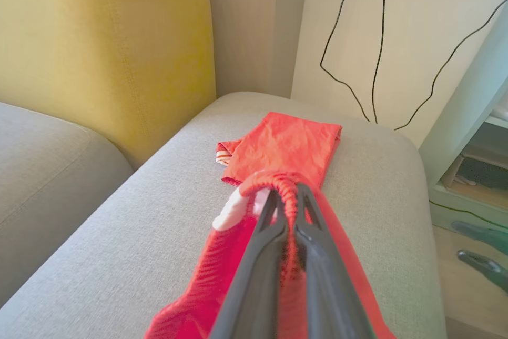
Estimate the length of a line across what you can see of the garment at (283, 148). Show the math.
Real size ~ 20.7 cm
Endpoints: (217, 147), (335, 150)
Size in pixels = sqrt((335 - 217)**2 + (150 - 147)**2) = 118 px
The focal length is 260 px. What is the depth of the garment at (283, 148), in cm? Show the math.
Depth = focal length * real size / size in pixels = 260 * 20.7 / 118 = 45.6 cm
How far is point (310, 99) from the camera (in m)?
0.883
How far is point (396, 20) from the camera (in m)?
0.654
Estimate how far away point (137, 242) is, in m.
0.326
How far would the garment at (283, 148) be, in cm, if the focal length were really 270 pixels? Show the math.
Depth = focal length * real size / size in pixels = 270 * 20.7 / 118 = 47.4 cm
